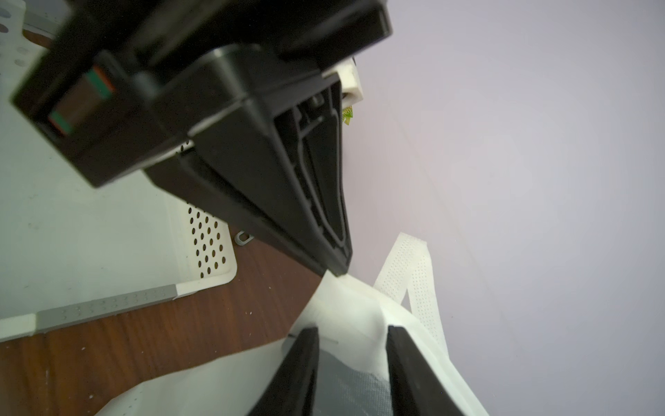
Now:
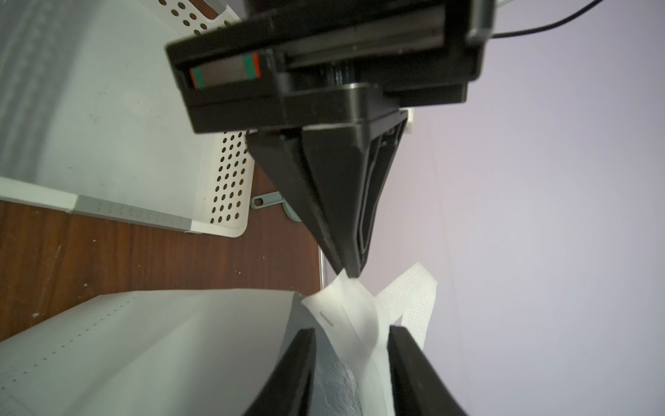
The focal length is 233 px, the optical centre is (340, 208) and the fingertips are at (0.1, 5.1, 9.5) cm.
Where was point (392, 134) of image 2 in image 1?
[322, 105]
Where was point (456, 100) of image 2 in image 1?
[379, 33]
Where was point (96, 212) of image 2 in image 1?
[65, 321]
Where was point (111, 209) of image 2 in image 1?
[80, 312]
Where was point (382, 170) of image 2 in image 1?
[332, 151]
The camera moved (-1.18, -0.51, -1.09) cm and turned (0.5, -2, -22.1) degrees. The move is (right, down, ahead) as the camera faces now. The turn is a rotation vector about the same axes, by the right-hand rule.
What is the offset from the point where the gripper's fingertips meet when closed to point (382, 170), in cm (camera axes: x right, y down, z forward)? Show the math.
Match in image 1: (332, 151)
Lens distortion: small
With the camera's turn undone = (332, 151) rotated by (-0.5, 2, 22.1) degrees = (362, 156)
Parallax in x = 362 - 382 = -20 px
Pixels from centre = 362 - 340 = 22 px
Depth = (focal length × move right - pixels from centre × move ahead) / parallax = (233 × (-1.18) - 22 × (-1.09)) / (-20) = (-274.94 - (-23.98)) / (-20) = -250.96 / (-20) = 12.5 cm
Right of the camera ≈ 2.2 cm
Down from the camera ≈ -1.9 cm
From the fingertips = (right, down, depth) - fingertips = (2.2, -1.9, 12.5) - (0.1, 5.1, 9.5) = (2.1, -7.0, 3.0) cm
Would closing now pinch that exact spot? no
